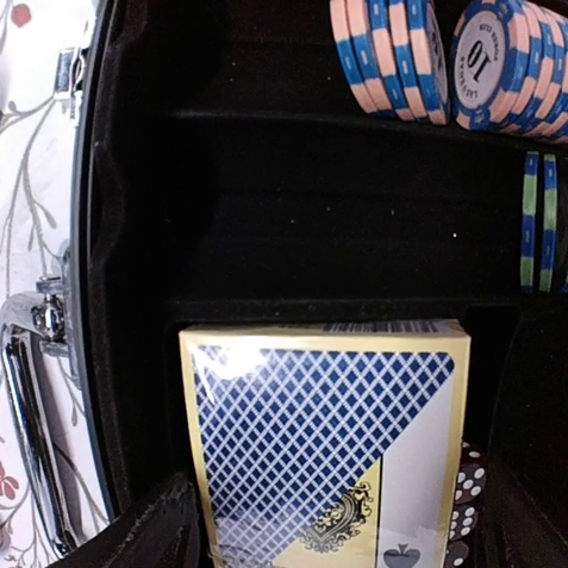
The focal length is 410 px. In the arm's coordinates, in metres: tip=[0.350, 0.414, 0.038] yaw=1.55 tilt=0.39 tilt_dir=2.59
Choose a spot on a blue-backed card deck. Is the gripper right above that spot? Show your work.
Blue-backed card deck: pixel (322, 464)
Spot straight below the gripper: (340, 490)
Offset right in the image ≈ -0.005 m
Offset up in the image ≈ 0.012 m
Image right, in the arm's axes = (cos(yaw), sin(yaw)) = (cos(1.55), sin(1.55)) = (0.021, 1.000)
Image up, in the arm's axes = (-sin(yaw), cos(yaw)) = (-1.000, 0.021)
Move = offset right × image right + offset up × image up = -0.005 × (0.021, 1.000) + 0.012 × (-1.000, 0.021) = (-0.012, -0.005) m
Target = tip + move = (0.350, 0.414) + (-0.012, -0.005) = (0.338, 0.409) m
Distance to move = √((-0.012)² + (-0.005)²) = 0.013 m
Lined up (within 0.02 m)? 0.013 < 0.02, so yes
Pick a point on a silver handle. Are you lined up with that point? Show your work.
Silver handle: pixel (30, 405)
Spot straight below the gripper: (340, 490)
Offset right in the image ≈ -0.090 m
Offset up in the image ≈ 0.018 m
Image right, in the arm's axes = (cos(yaw), sin(yaw)) = (cos(1.55), sin(1.55)) = (0.021, 1.000)
Image up, in the arm's axes = (-sin(yaw), cos(yaw)) = (-1.000, 0.021)
Move = offset right × image right + offset up × image up = -0.090 × (0.021, 1.000) + 0.018 × (-1.000, 0.021) = (-0.020, -0.090) m
Target = tip + move = (0.350, 0.414) + (-0.020, -0.090) = (0.330, 0.324) m
Distance to move = √((-0.020)² + (-0.090)²) = 0.092 m
Lined up (within 0.02 m)? 0.092 ≥ 0.02, so no
